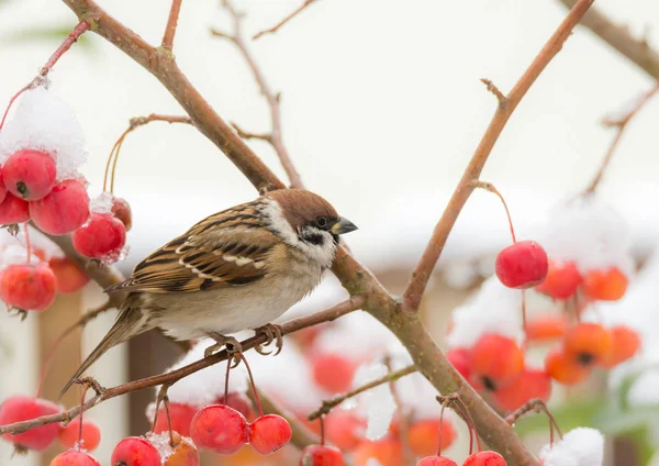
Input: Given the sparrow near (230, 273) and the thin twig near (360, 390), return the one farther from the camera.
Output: The sparrow is more distant.
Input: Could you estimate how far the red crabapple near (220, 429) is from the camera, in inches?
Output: The depth is 17.5 in.
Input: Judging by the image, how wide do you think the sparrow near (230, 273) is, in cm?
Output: About 5.7 cm, judging by the image.
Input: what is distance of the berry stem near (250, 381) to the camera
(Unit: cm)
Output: 46.3 cm or so.
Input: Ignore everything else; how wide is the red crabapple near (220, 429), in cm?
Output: Somewhere near 1.9 cm.
